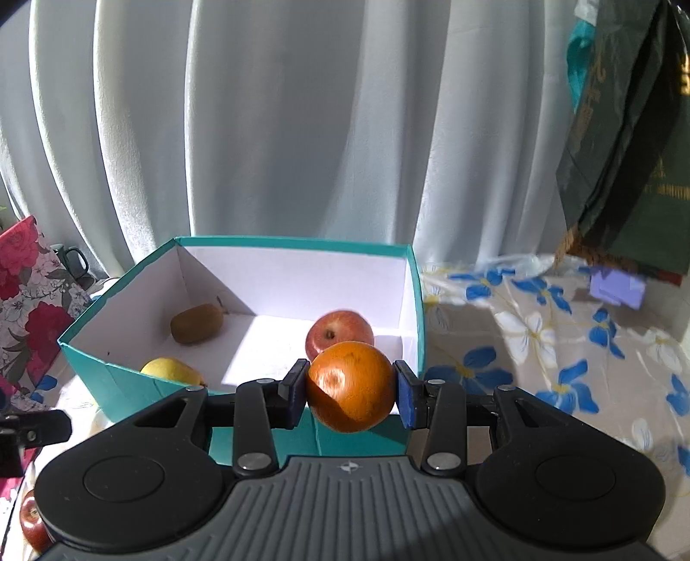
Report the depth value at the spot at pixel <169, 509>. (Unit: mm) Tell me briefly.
The spot at pixel <169, 509> sits about 38 millimetres away.
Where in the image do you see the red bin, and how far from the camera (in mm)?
I can't spot any red bin.
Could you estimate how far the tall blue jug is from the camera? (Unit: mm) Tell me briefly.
No tall blue jug in view, so I can't say.
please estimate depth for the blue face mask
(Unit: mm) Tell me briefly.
I can't spot any blue face mask.
